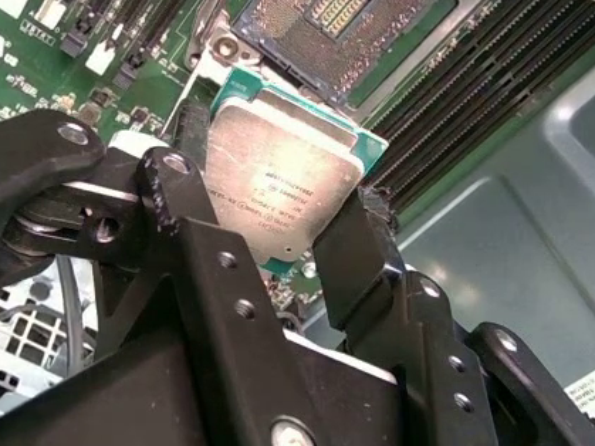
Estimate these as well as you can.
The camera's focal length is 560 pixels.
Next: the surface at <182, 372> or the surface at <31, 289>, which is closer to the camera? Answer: surface at <182, 372>
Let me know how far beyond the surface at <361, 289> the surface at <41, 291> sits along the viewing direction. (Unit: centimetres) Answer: 14.4
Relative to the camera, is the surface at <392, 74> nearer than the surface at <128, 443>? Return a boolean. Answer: false
